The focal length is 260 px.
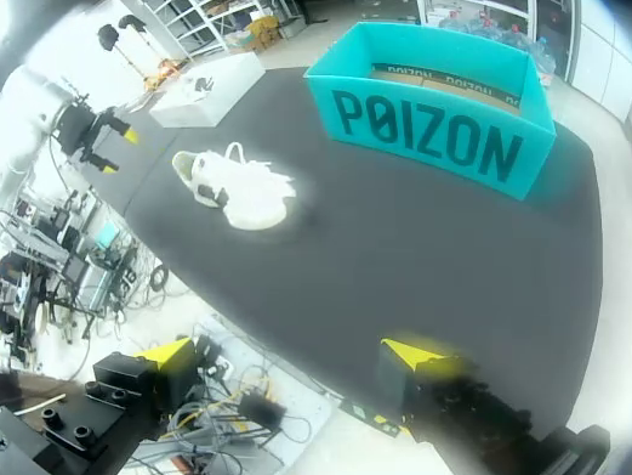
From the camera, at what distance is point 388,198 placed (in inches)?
16.17

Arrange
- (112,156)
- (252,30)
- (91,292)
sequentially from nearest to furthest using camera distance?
(112,156) → (91,292) → (252,30)

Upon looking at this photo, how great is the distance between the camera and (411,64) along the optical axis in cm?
49.6

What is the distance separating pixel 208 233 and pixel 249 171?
0.588 ft

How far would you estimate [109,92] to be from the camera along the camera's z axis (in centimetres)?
294.0

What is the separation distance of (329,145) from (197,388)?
3.837ft

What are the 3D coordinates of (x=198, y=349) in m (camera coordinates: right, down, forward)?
(-0.557, 0.536, 1.053)

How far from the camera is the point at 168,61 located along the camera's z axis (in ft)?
11.734

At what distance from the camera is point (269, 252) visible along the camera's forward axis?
0.434 m

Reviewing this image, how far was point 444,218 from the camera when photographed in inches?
14.50

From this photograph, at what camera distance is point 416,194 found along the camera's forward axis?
399 mm

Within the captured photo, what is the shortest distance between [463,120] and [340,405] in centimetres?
107.6

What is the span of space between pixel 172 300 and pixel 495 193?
1688mm

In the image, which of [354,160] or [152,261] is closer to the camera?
[354,160]

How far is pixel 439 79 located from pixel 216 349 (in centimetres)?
132.2

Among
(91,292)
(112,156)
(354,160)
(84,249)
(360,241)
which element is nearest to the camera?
(360,241)

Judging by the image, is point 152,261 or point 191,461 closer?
point 191,461

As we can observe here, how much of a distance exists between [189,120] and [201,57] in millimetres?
4705

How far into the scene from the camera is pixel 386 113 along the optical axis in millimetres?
365

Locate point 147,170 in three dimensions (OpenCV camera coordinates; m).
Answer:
(-0.576, -0.242, 0.728)

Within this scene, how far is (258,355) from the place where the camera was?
101.4 cm

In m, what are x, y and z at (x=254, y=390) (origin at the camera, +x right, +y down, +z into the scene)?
(-0.253, 0.656, 0.937)

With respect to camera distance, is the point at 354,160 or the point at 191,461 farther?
the point at 191,461
